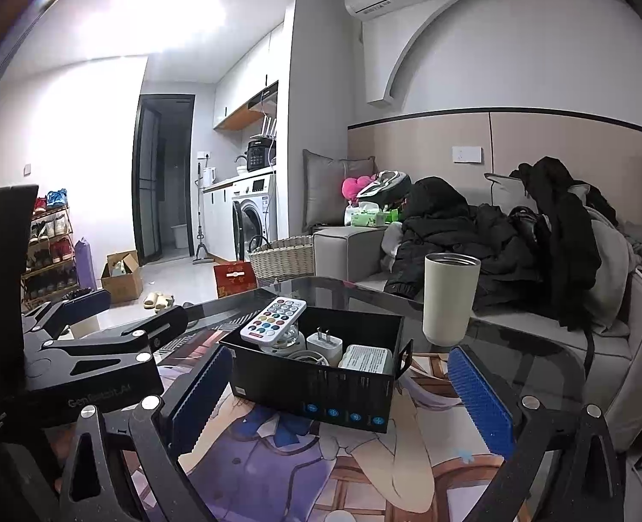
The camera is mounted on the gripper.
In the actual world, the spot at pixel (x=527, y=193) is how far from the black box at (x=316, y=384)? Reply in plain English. Somewhere around 104.3 centimetres.
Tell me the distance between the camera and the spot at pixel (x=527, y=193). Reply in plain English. It's 75.8 centimetres away.
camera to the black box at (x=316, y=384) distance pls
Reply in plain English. 20.6 centimetres from the camera.
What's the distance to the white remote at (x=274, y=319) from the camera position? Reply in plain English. I'd estimate 27.4 centimetres.
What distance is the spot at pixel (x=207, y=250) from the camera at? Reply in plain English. It's 306.9 centimetres away.
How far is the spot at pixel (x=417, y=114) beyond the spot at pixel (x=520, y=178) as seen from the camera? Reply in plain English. Roughly 56.3 centimetres farther from the camera.
